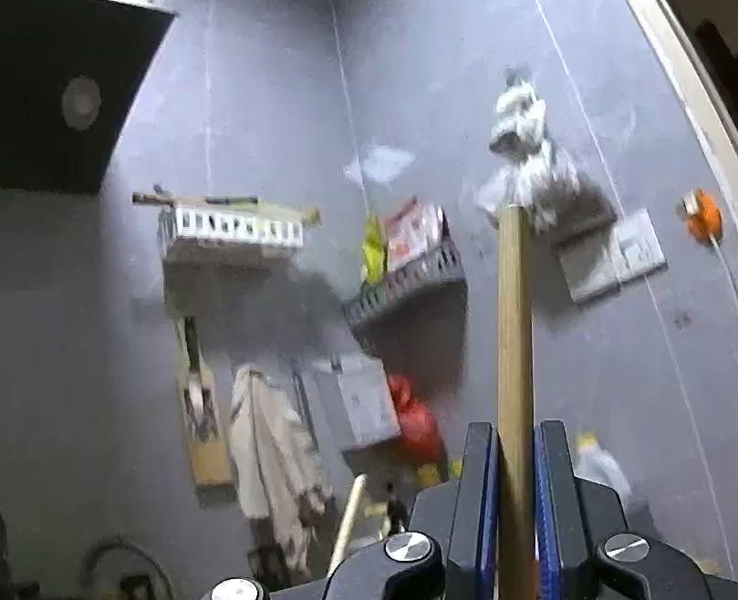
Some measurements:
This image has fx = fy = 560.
### Tell which is farther away: the spot at (57, 488) or the spot at (152, 25). Tell me briefly.
the spot at (57, 488)

### Not the pixel distance, the real one: how far is the spot at (539, 82) from the spot at (89, 293)? Tell me briefly.
Roughly 86 centimeters in a straight line.

### Is the spot at (420, 212) located more distant from the camera compared to the spot at (539, 82)? Reply YES or NO.
YES

### Calculate the distance from the spot at (714, 568) to the spot at (57, 488). Tell me briefly.
Roughly 99 centimeters.

### What's the camera's distance to the spot at (266, 232)? Answer in a sentence.
The spot at (266, 232) sits about 98 centimeters away.

### The spot at (89, 293) vs the spot at (714, 568): is the first one farther from the camera? Reply YES or NO.
YES

### Let me check the distance from the spot at (266, 232) to the spot at (420, 212). Tell me briefly.
Somewhere around 30 centimeters.

